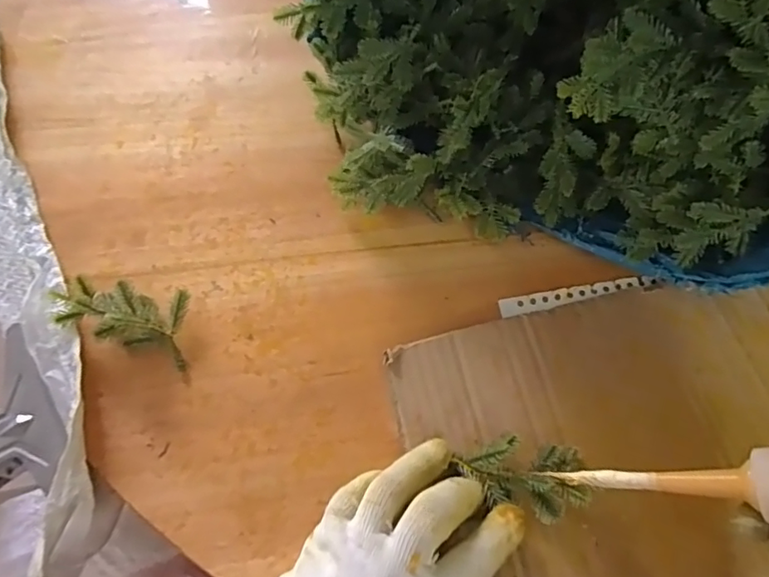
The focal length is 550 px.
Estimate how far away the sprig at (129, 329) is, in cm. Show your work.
Endpoints: (50, 294), (186, 313)
True size ≈ 8.4 cm
Apparent size = sqrt((186 - 50)^2 + (313 - 294)^2) = 137 px
Distance = focal length * true size / apparent size = 550 * 8.4 / 137 = 33.7 cm
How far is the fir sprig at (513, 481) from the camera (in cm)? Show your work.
Endpoints: (450, 463), (591, 491)
True size ≈ 7.7 cm
Apparent size = sqrt((591 - 450)^2 + (491 - 463)^2) = 144 px
Distance = focal length * true size / apparent size = 550 * 7.7 / 144 = 29.4 cm
